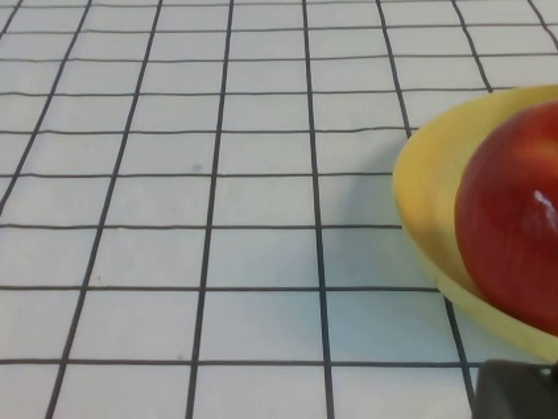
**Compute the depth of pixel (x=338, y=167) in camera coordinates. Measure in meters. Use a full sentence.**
Relative to the camera, pixel (x=338, y=167) sits at a depth of 0.386 m.

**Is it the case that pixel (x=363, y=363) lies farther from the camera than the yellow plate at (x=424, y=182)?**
Nope

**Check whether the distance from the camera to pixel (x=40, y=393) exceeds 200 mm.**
Yep

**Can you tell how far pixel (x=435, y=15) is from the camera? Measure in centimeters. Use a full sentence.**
The camera is separated from pixel (x=435, y=15) by 51.8 cm.

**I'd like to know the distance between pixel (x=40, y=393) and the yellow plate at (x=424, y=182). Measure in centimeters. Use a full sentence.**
The actual distance between pixel (x=40, y=393) and the yellow plate at (x=424, y=182) is close to 18.7 cm.

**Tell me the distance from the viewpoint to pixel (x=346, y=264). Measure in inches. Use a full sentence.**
The estimated depth of pixel (x=346, y=264) from the camera is 13.0 in.

